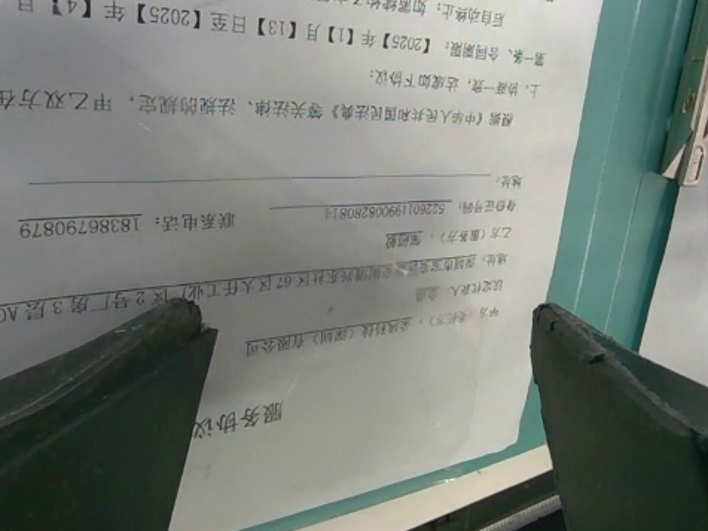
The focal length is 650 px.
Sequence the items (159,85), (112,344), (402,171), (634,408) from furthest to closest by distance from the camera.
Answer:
(402,171) > (159,85) > (112,344) > (634,408)

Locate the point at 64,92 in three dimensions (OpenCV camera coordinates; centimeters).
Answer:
(-5.6, -3.4, 12.6)

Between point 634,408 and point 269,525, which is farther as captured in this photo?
point 269,525

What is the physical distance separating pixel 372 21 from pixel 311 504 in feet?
0.455

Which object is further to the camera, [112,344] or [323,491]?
[323,491]

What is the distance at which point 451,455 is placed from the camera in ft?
0.726

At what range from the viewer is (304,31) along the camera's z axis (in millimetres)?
145

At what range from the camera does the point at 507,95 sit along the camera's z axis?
7.09 inches

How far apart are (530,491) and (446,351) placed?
9.4 cm

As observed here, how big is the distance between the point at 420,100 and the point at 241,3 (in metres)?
0.053

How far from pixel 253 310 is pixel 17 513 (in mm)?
88

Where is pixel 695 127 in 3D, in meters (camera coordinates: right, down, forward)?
(0.122, -0.049, 0.220)

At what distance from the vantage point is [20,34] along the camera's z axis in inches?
4.69

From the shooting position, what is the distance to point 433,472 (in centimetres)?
22.1

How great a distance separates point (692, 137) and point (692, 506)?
0.190 metres

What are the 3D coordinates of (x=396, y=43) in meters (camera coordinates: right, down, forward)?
(0.011, -0.055, 0.157)

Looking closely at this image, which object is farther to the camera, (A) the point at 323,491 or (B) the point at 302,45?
(A) the point at 323,491

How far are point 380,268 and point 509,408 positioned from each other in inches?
3.35

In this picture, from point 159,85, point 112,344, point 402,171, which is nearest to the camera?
point 112,344

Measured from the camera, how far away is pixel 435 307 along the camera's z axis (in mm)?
194

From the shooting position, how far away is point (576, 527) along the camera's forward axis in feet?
0.371

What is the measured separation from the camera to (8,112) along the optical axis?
0.403 ft

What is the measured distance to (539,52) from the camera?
0.180m
